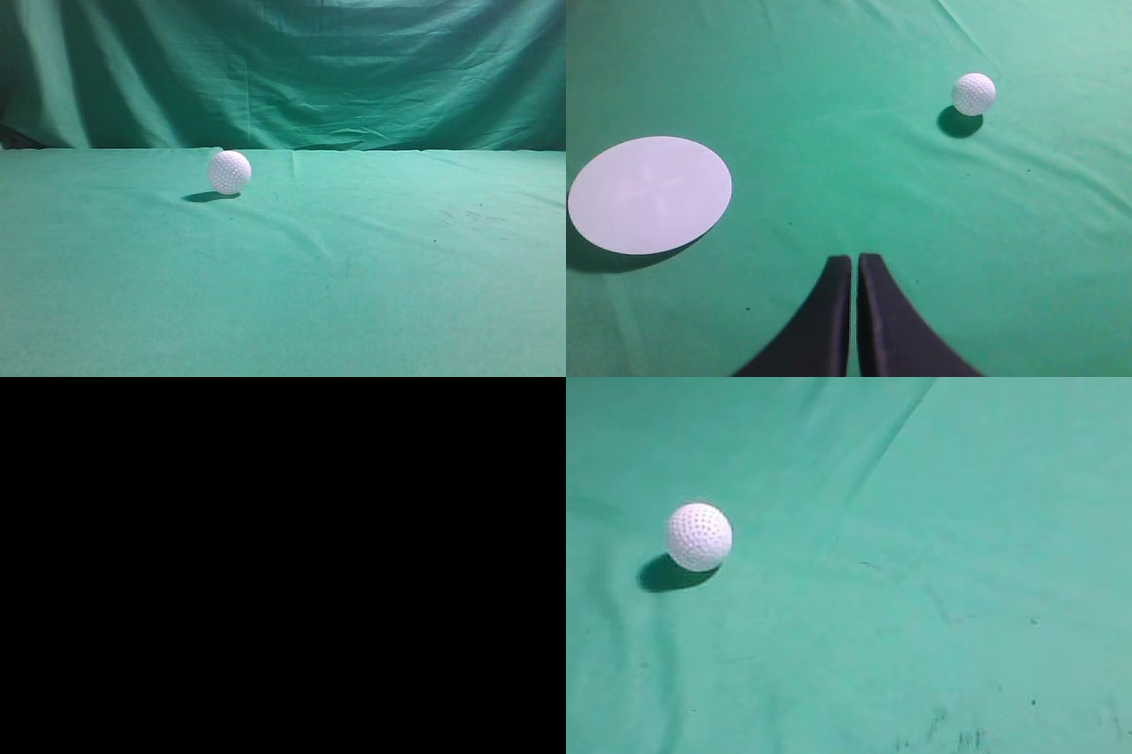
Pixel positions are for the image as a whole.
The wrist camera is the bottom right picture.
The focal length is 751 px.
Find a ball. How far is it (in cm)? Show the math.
Pixel: (701, 537)
Edges: (699, 503), (699, 572)
Size in pixels = 572 − 503 = 69 px
Physical size ≈ 4.0 cm
Depth = focal length × physical size ÷ size in pixels = 751 × 4.0 ÷ 69 = 43.5 cm
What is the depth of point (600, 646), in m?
0.439
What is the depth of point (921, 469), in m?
0.494
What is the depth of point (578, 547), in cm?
50.8
